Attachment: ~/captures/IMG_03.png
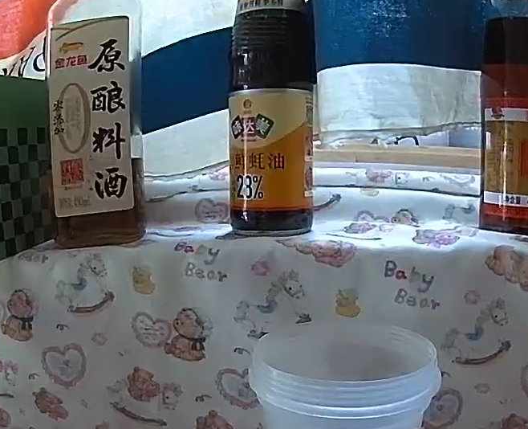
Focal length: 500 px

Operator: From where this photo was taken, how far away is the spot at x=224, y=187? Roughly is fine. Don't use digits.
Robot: Forty-two centimetres
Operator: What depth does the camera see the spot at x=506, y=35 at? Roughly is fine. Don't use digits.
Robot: Thirty-one centimetres
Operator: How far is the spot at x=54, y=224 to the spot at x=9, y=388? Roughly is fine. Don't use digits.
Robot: Thirteen centimetres
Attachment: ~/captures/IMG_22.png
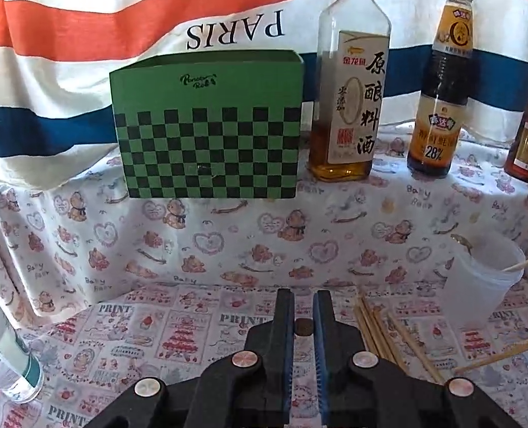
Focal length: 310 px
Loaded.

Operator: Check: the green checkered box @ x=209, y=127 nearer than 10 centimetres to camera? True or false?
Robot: False
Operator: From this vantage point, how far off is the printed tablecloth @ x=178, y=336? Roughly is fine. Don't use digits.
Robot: Thirty-three centimetres
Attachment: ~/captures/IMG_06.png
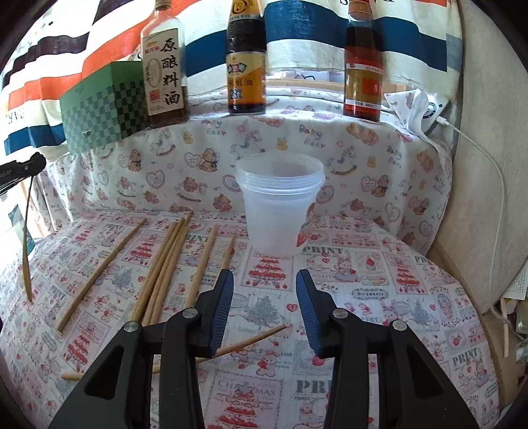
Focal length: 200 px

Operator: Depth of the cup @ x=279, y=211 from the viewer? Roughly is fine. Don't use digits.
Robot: Twenty centimetres
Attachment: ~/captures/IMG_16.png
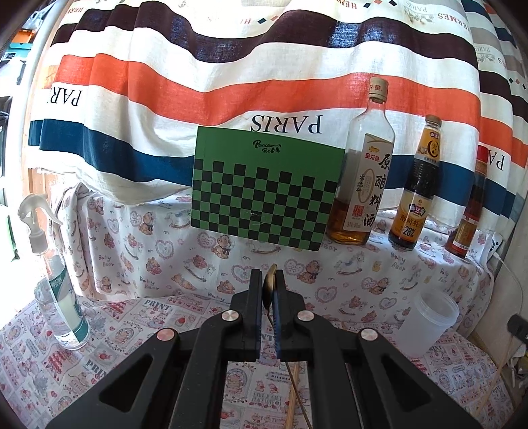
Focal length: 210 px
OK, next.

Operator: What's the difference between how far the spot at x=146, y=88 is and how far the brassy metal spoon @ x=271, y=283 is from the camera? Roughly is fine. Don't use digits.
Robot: Thirteen centimetres
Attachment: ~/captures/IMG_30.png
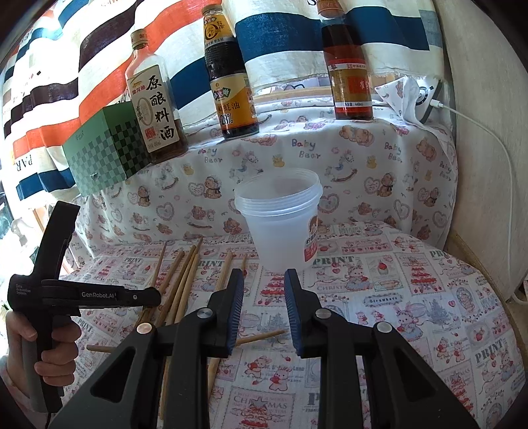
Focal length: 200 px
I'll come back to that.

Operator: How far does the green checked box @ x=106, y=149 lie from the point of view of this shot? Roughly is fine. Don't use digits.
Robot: Twenty-four centimetres
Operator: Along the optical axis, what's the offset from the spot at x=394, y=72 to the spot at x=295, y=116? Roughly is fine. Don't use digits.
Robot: Fourteen centimetres
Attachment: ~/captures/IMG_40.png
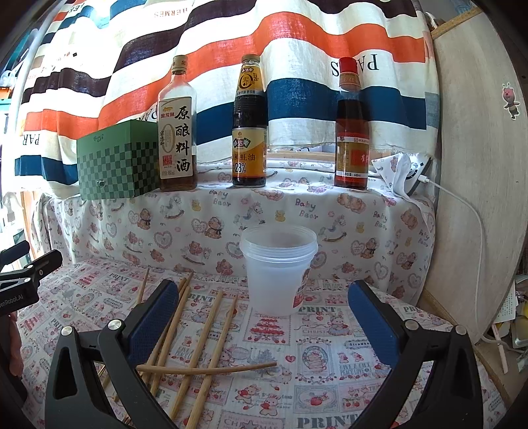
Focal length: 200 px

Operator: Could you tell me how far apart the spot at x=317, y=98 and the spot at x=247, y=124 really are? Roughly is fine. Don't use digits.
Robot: Twelve centimetres
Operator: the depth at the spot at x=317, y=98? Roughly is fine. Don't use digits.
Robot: Twenty-seven centimetres
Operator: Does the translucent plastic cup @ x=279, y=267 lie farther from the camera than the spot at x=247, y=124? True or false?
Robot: False
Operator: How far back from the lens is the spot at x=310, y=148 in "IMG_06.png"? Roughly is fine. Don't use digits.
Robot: Twenty-five centimetres
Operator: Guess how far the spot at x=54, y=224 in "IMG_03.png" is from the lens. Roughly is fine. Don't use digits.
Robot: Thirty-four centimetres
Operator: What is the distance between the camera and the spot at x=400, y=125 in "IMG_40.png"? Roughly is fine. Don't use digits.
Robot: Twenty-six centimetres
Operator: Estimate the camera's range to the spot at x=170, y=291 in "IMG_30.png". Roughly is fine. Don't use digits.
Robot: Twenty-five centimetres
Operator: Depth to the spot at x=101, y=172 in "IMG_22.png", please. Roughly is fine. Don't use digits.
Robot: Thirty-five centimetres
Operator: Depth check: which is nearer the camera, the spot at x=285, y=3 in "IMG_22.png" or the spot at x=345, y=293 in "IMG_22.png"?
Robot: The spot at x=285, y=3 in "IMG_22.png"
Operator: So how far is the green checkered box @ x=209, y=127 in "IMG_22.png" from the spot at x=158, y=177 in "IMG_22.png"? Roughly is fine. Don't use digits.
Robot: Seven centimetres
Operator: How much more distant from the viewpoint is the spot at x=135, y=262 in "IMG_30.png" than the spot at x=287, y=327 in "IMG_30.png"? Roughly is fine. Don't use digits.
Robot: Fourteen centimetres
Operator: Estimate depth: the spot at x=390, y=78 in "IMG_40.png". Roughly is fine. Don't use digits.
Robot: Twenty-three centimetres
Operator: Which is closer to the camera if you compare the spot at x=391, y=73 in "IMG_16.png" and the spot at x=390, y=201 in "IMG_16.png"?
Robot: The spot at x=391, y=73 in "IMG_16.png"
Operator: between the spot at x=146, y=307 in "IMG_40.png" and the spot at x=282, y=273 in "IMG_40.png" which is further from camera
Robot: The spot at x=282, y=273 in "IMG_40.png"
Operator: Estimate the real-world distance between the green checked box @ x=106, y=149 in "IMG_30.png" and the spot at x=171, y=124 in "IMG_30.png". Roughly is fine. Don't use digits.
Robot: Twelve centimetres
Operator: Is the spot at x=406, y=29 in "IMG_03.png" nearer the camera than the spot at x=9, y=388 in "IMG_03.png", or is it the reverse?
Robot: The spot at x=406, y=29 in "IMG_03.png"
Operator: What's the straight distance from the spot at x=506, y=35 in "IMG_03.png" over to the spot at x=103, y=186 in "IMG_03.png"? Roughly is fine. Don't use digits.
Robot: Thirty centimetres
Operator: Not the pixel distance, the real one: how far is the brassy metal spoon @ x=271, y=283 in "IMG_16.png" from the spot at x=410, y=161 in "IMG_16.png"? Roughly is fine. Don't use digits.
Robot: Thirty-five centimetres
